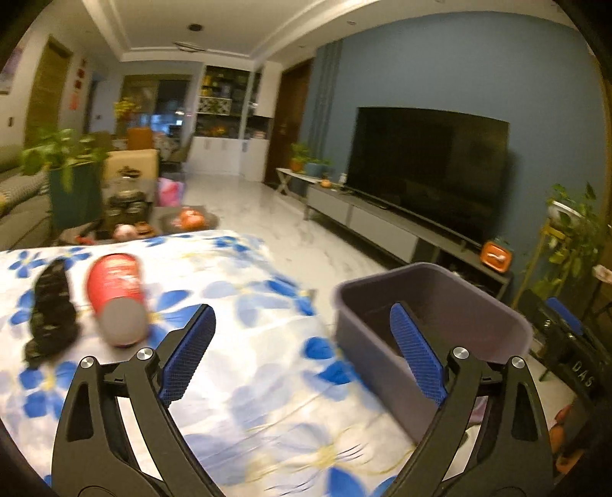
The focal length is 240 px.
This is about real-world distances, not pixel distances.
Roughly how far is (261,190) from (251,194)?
0.942 feet

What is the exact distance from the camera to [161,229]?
647 mm

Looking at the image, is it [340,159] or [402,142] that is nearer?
[402,142]

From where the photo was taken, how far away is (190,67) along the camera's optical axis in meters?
3.107

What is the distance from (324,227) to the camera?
7.497ft

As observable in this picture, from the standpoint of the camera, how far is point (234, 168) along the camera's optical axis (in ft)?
14.362

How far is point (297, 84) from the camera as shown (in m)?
3.095

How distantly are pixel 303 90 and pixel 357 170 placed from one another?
194.1 centimetres

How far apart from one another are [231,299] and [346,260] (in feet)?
4.983

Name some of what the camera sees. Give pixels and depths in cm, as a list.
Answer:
- red cup (117, 294): 13.8 cm
- floral tablecloth (249, 382): 14.8 cm

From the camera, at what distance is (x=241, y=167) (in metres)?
4.333

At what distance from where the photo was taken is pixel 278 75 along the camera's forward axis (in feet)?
11.371

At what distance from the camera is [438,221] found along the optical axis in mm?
1407

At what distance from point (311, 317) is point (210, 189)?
325.3 centimetres

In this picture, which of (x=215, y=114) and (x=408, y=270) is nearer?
(x=408, y=270)

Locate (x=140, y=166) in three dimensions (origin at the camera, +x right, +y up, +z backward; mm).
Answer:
(-1330, 645, -1486)

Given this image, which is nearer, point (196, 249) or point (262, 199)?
point (196, 249)

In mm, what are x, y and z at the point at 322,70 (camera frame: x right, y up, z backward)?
(254, 2348, -2501)
